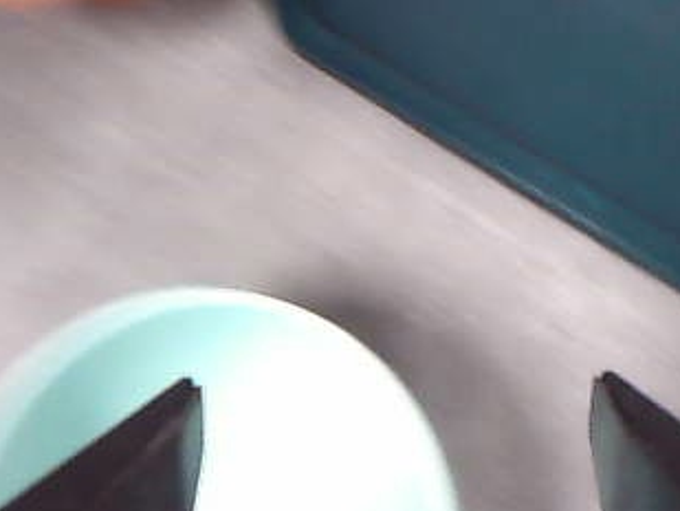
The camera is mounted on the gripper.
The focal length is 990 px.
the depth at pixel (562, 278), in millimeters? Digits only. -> 285
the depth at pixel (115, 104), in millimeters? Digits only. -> 331
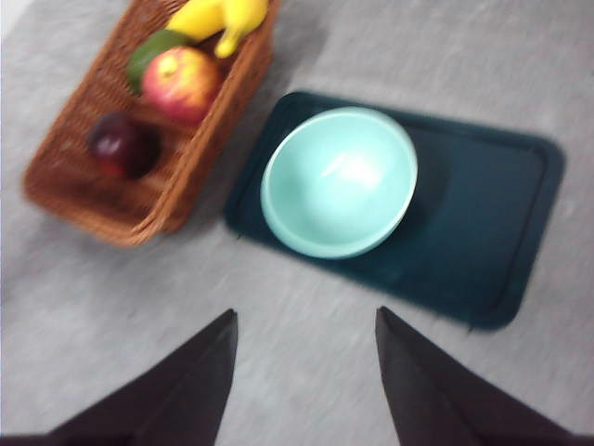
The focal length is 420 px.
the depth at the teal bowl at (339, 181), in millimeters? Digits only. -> 373
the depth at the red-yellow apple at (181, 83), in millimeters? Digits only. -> 392
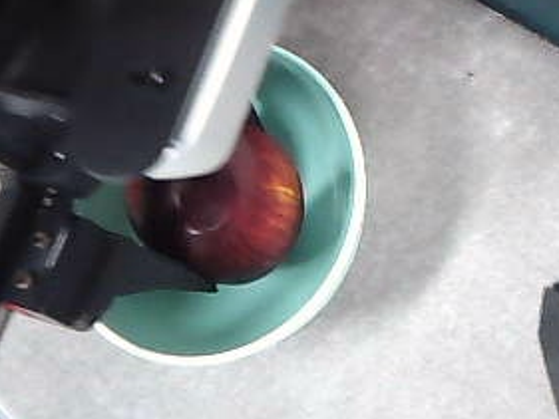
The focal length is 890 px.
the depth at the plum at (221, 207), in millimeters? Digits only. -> 308
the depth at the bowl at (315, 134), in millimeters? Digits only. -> 333
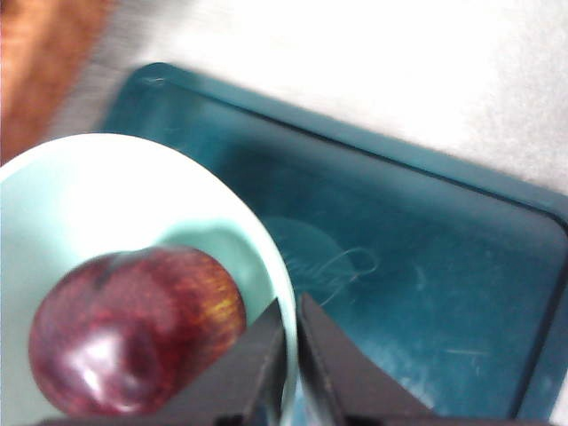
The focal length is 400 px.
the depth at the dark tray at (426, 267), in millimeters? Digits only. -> 191
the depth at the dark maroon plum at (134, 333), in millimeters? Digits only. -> 103
